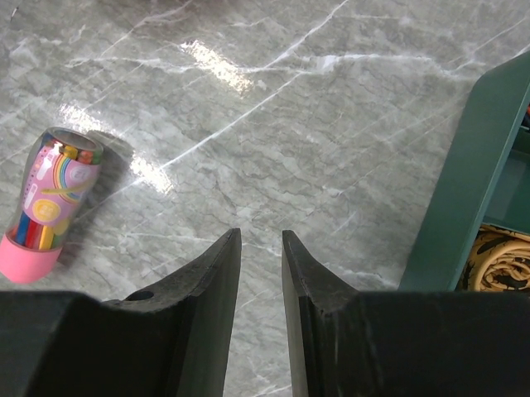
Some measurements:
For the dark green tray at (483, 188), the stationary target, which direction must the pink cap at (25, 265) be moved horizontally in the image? right
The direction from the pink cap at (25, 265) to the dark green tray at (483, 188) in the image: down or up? up
